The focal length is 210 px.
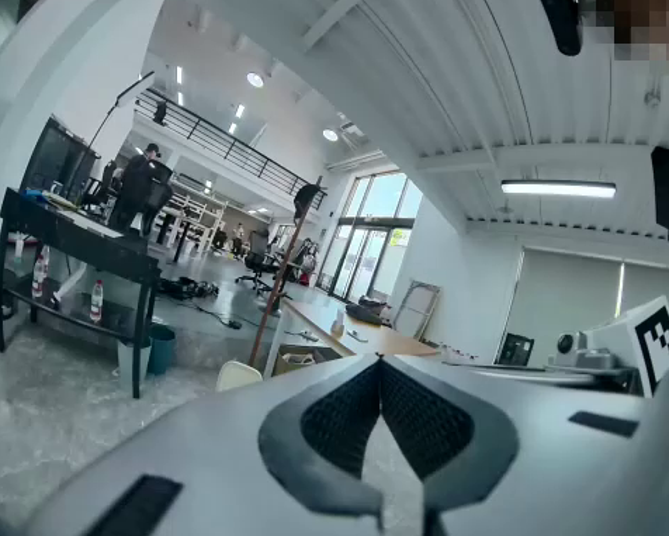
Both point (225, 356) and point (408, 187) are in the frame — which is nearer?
point (225, 356)

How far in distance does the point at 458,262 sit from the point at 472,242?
0.479 meters

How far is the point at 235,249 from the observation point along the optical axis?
636.2 cm

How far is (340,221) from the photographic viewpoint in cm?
732.7

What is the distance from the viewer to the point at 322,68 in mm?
1494

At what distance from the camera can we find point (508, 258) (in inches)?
114.09

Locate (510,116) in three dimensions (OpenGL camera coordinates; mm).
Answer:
(1502, 1344, -1174)

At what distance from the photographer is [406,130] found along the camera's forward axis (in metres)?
2.073

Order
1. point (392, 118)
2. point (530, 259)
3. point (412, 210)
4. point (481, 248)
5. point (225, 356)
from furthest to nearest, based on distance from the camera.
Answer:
point (412, 210) → point (481, 248) → point (530, 259) → point (392, 118) → point (225, 356)

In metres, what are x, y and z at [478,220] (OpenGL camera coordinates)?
(2.762, 0.906, -3.413)

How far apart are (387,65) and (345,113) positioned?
2.089 ft

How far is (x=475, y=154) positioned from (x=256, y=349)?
2.821 meters

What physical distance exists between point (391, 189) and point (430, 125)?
4.230 m

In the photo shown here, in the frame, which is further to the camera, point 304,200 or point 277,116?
point 277,116

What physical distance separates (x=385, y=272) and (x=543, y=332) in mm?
3703

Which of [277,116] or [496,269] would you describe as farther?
[277,116]

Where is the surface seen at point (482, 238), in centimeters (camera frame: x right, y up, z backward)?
(276.7, 52.6, -333.0)

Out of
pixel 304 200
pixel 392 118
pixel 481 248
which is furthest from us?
pixel 481 248

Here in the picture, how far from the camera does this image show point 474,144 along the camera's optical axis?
5.796ft

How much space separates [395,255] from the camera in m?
5.198

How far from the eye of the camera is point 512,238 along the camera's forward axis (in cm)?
288.7

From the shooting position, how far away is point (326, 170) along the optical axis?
7.691m

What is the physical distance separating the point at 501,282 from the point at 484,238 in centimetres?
90.7
